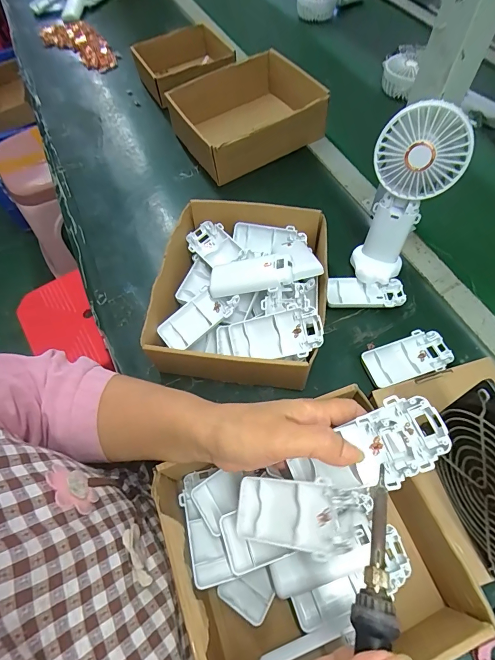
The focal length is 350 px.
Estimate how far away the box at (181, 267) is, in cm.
41.6
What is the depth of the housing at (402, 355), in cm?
40.5
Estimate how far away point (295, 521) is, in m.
0.260
